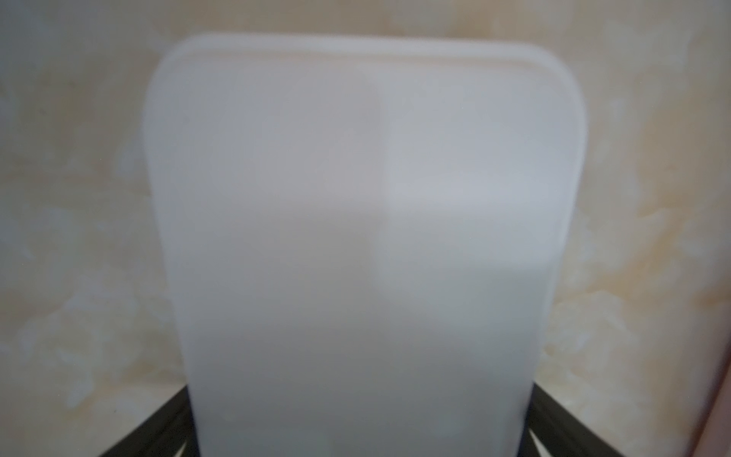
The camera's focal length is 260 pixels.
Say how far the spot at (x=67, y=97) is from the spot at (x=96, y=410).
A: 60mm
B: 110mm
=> B
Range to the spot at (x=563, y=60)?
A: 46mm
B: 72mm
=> B
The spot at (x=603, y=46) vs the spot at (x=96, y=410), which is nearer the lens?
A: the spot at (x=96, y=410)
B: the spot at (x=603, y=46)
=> B
